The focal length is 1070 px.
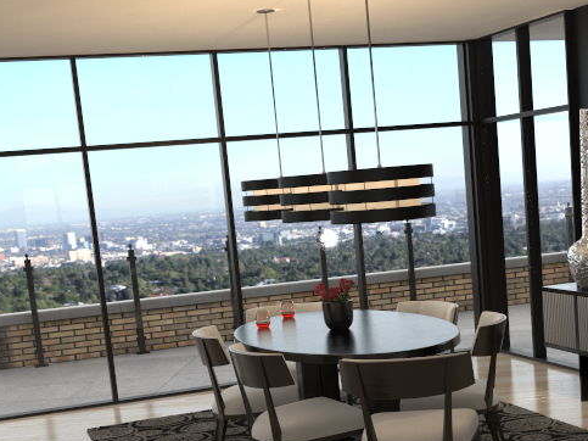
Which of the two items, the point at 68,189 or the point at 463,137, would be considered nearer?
the point at 68,189

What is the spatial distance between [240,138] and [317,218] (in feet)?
9.92

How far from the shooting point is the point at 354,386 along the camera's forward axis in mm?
5006

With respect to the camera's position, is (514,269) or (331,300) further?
(514,269)

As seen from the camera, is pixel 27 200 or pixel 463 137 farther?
pixel 463 137

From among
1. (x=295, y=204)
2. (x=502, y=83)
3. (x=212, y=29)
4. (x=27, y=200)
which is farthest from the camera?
(x=502, y=83)

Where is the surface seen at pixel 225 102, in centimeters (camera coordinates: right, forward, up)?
(-54, 901, 94)

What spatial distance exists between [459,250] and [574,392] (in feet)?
7.80

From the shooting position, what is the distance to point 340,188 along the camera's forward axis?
617 centimetres

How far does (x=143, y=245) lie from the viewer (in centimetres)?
884

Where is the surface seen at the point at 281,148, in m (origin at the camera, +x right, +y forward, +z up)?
(-0.09, 9.14, 0.59)

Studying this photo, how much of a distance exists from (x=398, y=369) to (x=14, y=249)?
15.0ft

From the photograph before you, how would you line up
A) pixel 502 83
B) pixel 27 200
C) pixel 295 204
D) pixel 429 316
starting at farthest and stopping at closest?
pixel 502 83
pixel 27 200
pixel 429 316
pixel 295 204

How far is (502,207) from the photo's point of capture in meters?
9.34

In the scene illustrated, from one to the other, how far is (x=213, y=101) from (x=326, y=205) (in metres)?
3.07

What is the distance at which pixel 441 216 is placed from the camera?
376 inches

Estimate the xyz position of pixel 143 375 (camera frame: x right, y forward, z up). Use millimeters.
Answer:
(-1236, 8840, -1270)

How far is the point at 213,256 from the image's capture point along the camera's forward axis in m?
8.99

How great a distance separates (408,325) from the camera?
620cm

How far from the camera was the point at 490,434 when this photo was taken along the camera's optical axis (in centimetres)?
646

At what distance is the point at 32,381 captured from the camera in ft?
28.2

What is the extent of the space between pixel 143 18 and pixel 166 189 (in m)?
2.00

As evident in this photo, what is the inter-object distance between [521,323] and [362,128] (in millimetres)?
2152
